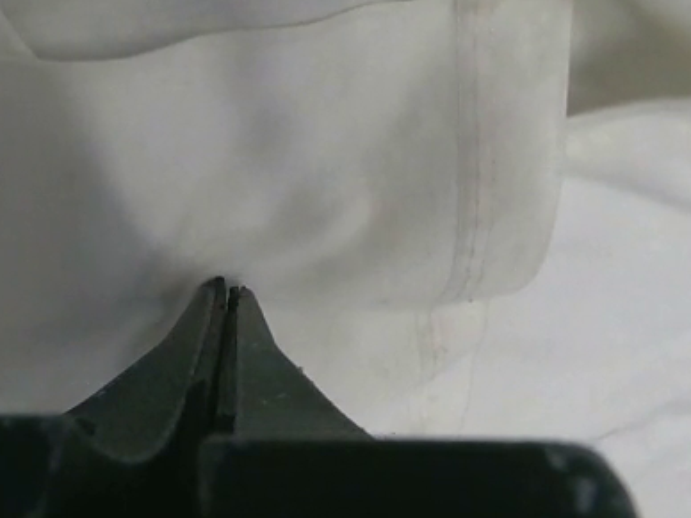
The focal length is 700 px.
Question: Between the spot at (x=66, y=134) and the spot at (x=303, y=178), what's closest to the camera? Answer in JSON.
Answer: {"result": "spot at (x=66, y=134)"}

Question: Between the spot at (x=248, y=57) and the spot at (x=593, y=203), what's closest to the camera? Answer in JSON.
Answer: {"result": "spot at (x=248, y=57)"}

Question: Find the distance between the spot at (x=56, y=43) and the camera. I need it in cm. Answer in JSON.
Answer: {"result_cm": 12.9}

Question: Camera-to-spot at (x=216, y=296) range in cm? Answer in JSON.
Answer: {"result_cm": 13.5}

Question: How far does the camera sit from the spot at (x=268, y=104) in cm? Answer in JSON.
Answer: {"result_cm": 14.6}

